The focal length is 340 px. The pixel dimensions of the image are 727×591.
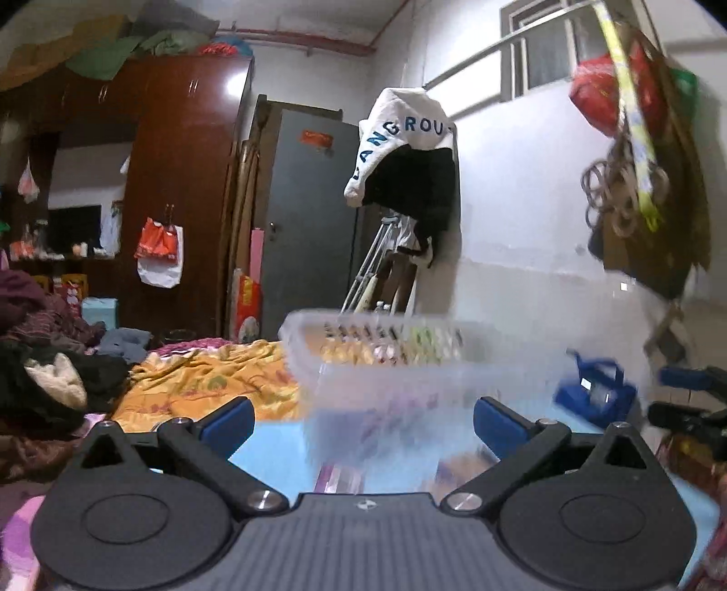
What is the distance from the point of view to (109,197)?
2.112m

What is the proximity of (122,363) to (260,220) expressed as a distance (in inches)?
73.71

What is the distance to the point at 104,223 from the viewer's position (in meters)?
2.078

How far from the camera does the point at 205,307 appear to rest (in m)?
2.242

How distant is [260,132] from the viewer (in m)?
2.499

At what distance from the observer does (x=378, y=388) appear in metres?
0.219

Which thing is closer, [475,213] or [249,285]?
[475,213]

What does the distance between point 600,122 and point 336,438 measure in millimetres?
860

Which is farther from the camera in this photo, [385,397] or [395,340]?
[395,340]

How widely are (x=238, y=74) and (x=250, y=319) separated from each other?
1.923 m

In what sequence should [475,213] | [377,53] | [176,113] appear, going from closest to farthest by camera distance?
[475,213] → [176,113] → [377,53]

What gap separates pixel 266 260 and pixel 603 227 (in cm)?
244.4

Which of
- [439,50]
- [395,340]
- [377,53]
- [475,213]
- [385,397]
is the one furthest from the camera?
[377,53]

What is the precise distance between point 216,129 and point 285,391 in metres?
2.028

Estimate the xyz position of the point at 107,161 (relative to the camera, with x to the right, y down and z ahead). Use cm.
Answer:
(-217.8, -137.6, 201.8)

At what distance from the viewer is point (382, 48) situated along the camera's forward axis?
90.61 inches

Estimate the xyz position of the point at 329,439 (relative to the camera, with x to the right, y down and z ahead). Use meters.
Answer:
(-0.025, 0.085, 0.235)

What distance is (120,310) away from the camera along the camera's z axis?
2.020m

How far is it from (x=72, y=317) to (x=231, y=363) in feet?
2.627

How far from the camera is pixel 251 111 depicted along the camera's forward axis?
241.1 centimetres

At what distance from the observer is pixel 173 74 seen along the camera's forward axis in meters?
1.687

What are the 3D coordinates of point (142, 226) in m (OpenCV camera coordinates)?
(-1.562, -0.682, 1.954)

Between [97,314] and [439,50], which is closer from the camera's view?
[439,50]
